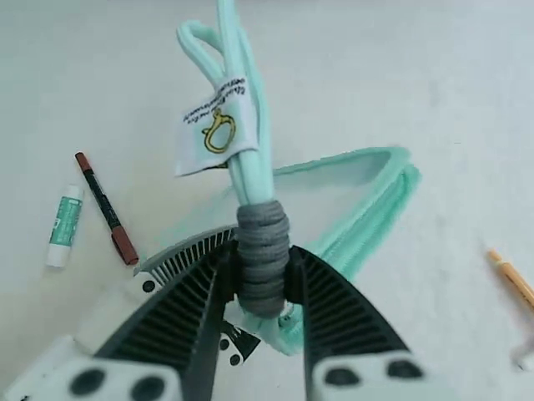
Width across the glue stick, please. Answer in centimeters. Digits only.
2.2
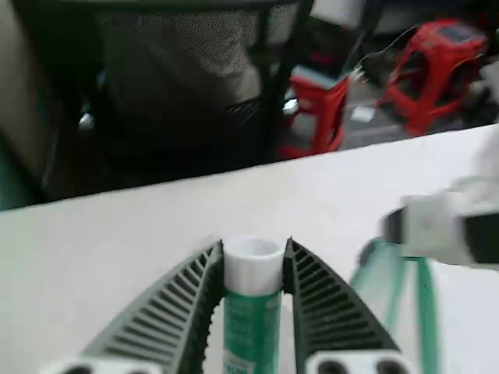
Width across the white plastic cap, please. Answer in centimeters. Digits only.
2.0
